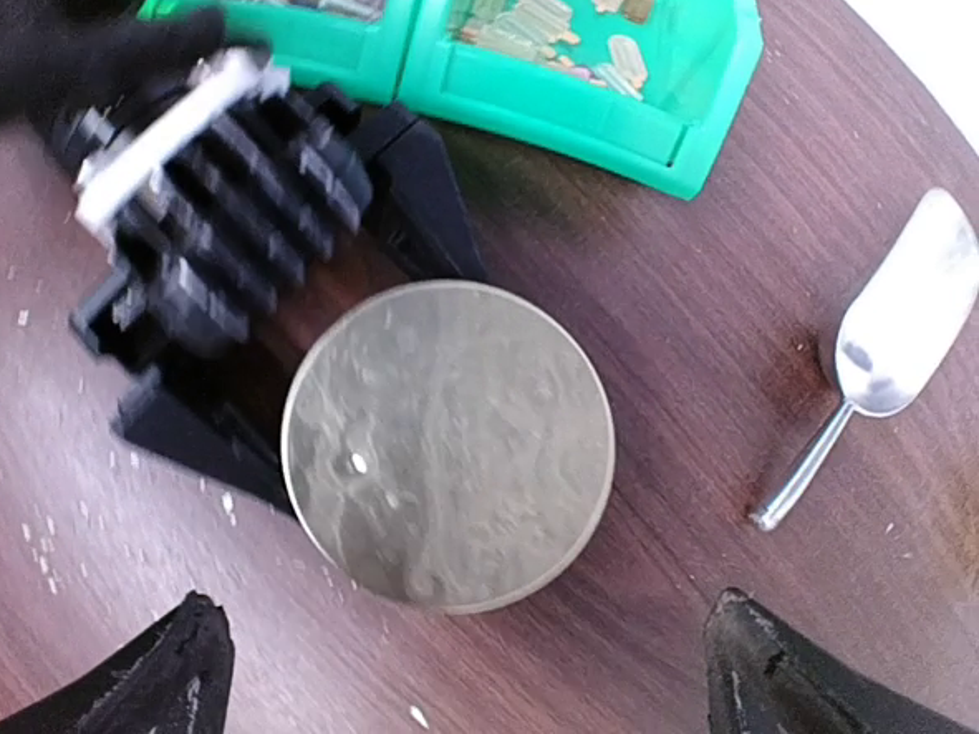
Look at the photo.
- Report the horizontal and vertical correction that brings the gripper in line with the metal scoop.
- right 7.6 in, up 1.1 in
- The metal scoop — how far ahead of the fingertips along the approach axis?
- around 4.4 in
